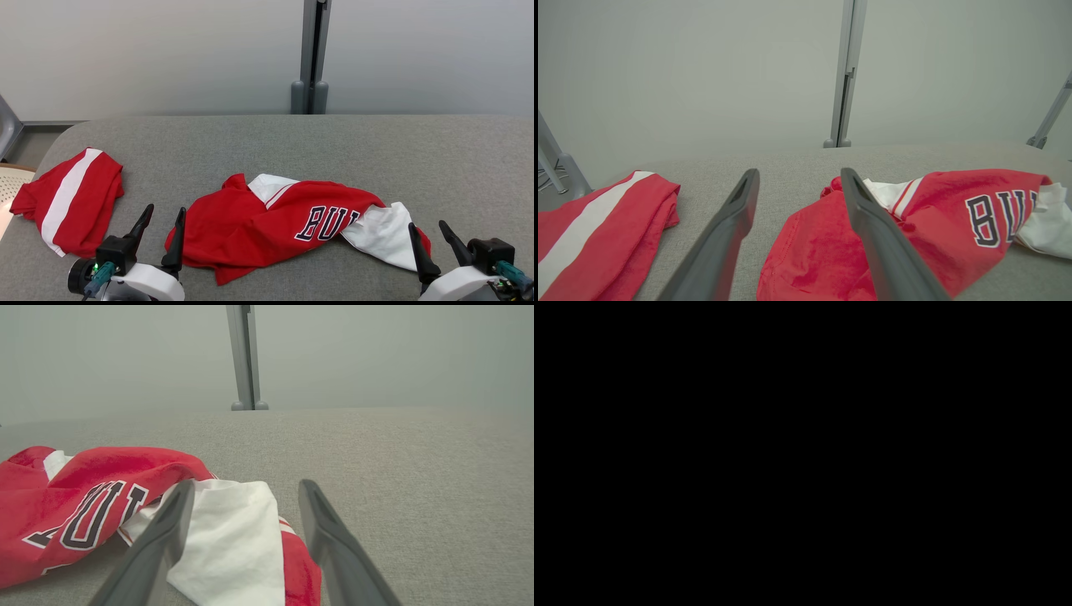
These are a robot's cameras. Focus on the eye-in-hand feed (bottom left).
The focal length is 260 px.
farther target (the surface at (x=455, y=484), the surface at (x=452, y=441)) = The surface at (x=452, y=441)
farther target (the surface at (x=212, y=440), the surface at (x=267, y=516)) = The surface at (x=212, y=440)
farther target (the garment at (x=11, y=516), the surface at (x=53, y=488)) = The surface at (x=53, y=488)
